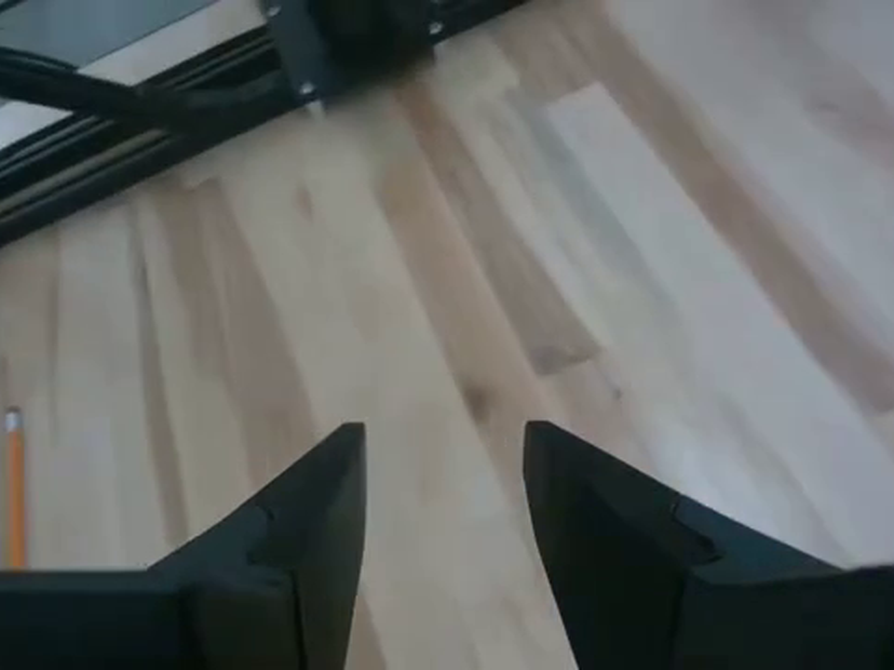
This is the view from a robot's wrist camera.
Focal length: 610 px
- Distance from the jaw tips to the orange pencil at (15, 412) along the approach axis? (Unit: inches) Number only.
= 11.0
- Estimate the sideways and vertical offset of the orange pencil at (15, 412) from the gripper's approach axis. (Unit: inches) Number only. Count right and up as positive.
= [-10.8, -5.6]
